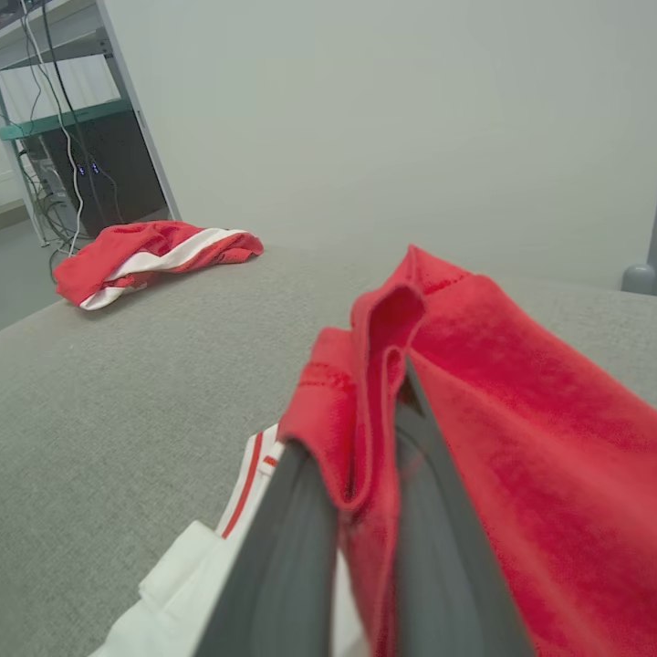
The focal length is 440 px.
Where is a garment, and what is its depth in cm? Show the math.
Position in the image: (136, 249)
Edges: (58, 282), (223, 229)
Size in the image = √((223 − 58)² + (282 − 229)²) = 173 px
Real size ≈ 18.4 cm
Depth = focal length × real size ÷ size in the image = 440 × 18.4 ÷ 173 = 46.8 cm
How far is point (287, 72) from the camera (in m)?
0.717
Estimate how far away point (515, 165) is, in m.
0.615
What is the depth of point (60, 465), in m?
0.256
